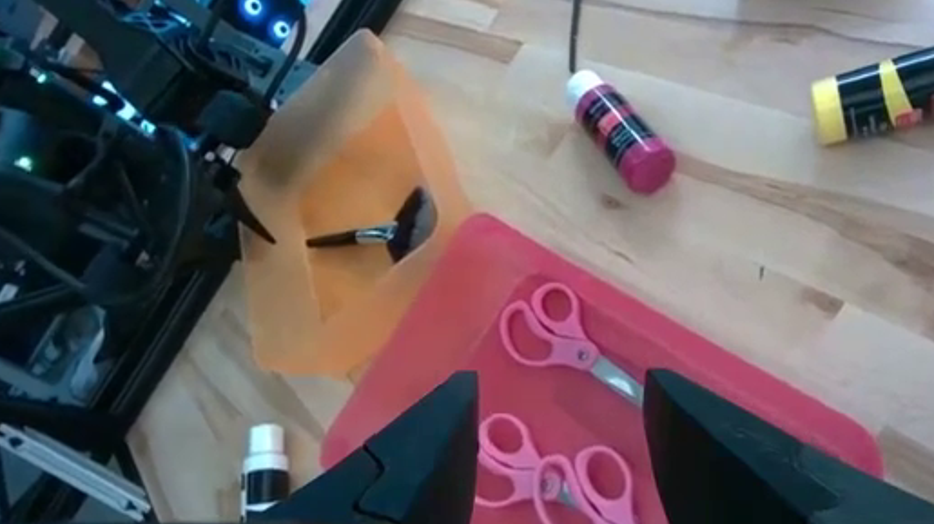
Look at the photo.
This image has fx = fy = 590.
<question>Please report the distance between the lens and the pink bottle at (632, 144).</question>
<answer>35 cm</answer>
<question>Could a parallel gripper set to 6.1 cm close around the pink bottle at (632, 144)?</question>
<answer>yes</answer>
